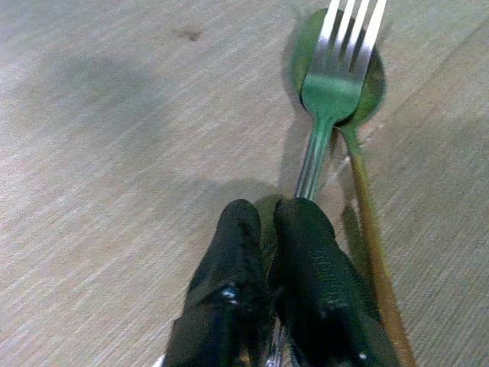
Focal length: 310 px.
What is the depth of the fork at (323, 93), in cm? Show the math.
Real size ~ 2.3 cm
Opposite edges: (302, 88), (358, 103)
Apparent size = sqrt((358 - 302)**2 + (103 - 88)**2) = 58 px
Distance from the camera = focal length * real size / apparent size = 310 * 2.3 / 58 = 12.3 cm
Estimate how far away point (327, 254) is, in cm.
6.9
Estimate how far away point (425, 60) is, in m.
0.142
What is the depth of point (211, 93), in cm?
13.5
